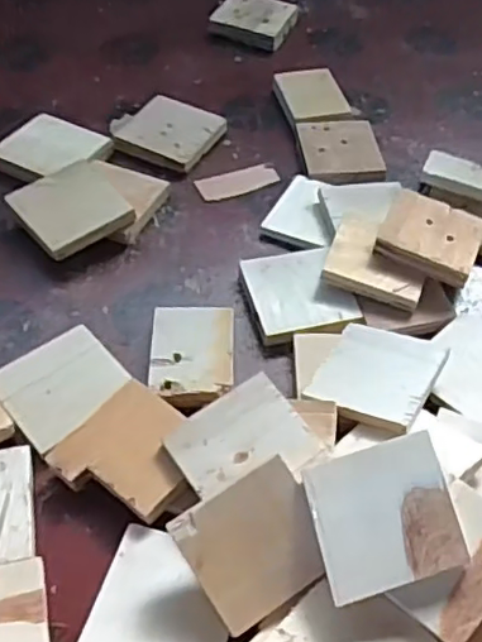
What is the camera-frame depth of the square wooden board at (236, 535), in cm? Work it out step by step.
Edge pixels: (191, 570), (307, 499)
Real span parallel to the image plane ≈ 8.8 cm
Apparent span = √((307 − 191)² + (570 − 499)²) = 136 px
Focal length ≈ 740 px
Distance = focal length × real span ÷ apparent span = 740 × 8.8 ÷ 136 = 47.9 cm
